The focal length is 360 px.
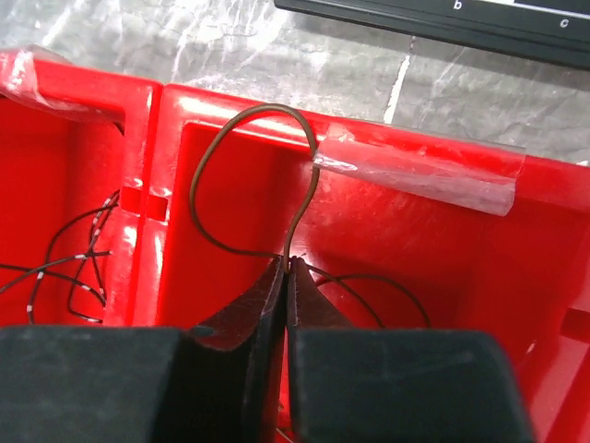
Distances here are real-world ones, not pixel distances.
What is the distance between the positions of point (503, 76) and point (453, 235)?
0.068 meters

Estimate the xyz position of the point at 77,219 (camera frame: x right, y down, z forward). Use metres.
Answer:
(-0.129, 0.000, 0.207)

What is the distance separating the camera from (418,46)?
153mm

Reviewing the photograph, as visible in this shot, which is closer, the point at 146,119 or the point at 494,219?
the point at 146,119

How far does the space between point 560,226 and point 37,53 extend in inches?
6.02

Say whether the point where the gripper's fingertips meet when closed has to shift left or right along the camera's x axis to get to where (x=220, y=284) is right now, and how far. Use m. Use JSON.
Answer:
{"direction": "left", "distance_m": 0.027}

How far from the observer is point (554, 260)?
3.46 inches

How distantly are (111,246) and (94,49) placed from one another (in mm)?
107

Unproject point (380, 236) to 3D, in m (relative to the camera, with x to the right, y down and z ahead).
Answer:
(0.035, 0.008, 0.165)

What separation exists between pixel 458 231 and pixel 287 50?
112mm

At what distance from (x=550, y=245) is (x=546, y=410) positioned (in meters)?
0.040

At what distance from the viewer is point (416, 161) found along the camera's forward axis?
83mm

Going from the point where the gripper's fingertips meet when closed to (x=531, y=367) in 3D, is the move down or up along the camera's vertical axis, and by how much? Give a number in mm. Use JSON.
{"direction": "down", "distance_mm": 19}

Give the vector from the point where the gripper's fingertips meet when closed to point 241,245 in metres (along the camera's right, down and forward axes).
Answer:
(-0.021, -0.007, 0.006)

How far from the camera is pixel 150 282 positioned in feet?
0.357

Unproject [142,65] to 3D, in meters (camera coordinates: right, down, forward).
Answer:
(-0.083, -0.080, 0.186)

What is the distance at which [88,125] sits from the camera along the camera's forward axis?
196 mm

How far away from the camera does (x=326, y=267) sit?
174 millimetres

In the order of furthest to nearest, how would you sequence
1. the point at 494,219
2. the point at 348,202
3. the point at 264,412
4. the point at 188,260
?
the point at 348,202
the point at 494,219
the point at 188,260
the point at 264,412

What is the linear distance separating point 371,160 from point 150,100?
64 mm

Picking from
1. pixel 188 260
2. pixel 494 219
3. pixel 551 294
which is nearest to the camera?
pixel 551 294

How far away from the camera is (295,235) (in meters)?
0.176

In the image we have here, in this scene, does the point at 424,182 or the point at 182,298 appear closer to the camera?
the point at 424,182

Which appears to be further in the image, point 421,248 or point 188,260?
point 421,248

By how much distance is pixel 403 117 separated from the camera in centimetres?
15.8

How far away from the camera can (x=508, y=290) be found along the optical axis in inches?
4.34

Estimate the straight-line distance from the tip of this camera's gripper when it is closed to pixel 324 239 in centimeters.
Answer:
2.9
